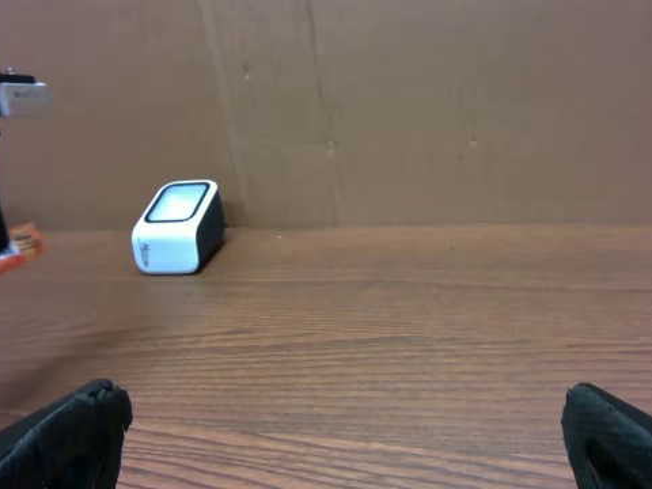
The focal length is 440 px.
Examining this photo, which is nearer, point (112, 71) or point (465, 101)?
point (465, 101)

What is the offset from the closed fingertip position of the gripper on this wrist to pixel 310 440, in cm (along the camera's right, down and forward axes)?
(-1.6, 10.5, 21.9)

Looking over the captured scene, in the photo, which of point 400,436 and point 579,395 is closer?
point 579,395

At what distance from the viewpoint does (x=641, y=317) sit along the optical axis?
0.379 metres

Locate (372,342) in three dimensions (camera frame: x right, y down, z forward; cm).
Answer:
(4.4, 9.0, 40.2)

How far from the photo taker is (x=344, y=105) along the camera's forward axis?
58.2 centimetres

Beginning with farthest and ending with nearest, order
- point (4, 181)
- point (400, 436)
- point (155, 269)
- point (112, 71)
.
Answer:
point (4, 181), point (112, 71), point (155, 269), point (400, 436)

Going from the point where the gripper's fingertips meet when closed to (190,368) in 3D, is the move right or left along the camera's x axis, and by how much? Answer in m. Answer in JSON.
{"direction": "left", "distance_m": 0.127}

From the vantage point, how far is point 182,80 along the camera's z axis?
0.626 meters

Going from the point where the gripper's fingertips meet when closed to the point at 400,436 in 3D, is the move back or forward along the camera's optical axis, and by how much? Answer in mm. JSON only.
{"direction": "forward", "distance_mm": 210}

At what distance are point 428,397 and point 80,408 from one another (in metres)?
0.292

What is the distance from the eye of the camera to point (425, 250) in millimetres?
548

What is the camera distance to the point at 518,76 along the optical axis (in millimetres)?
514

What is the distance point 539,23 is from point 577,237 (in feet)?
0.843

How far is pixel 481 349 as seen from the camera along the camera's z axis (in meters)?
0.371

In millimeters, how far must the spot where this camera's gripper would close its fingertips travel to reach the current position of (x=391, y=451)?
230

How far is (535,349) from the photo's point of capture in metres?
0.361

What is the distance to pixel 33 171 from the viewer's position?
2.541 feet

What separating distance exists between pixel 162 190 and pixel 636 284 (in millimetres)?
589

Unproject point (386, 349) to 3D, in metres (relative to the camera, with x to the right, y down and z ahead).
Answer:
(0.055, 0.094, 0.391)

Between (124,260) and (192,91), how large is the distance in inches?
10.12

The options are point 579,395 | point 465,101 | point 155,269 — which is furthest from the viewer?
point 155,269

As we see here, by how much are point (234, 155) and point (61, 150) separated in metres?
0.307

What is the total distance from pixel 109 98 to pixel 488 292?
60.1cm

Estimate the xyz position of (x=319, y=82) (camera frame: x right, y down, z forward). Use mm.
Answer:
(-7, -213, 578)

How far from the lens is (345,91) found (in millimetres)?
574

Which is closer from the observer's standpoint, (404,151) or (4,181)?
(404,151)
